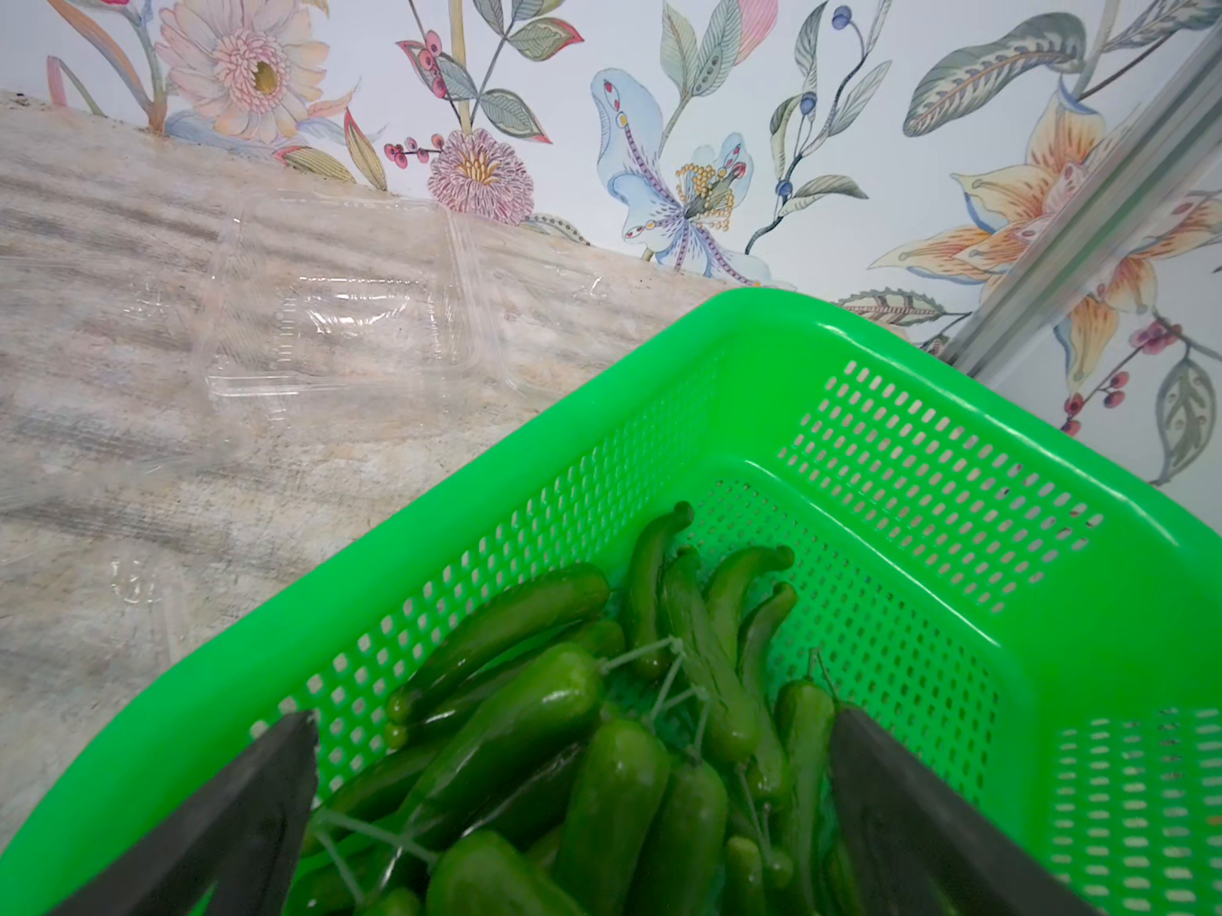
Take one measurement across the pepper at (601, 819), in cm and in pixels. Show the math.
Physical size ≈ 2.0 cm
Edges: (568, 807), (646, 835)
Apparent size = √((646 − 568)² + (835 − 807)²) = 83 px
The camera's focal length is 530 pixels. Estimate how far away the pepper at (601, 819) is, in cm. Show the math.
Depth = focal length × physical size / apparent size = 530 × 2.0 / 83 = 12.8 cm
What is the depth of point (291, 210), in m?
0.43
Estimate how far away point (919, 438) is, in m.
0.28
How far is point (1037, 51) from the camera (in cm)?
36.0
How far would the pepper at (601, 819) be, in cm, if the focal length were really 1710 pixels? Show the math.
Depth = focal length × physical size / apparent size = 1710 × 2.0 / 83 = 41.2 cm
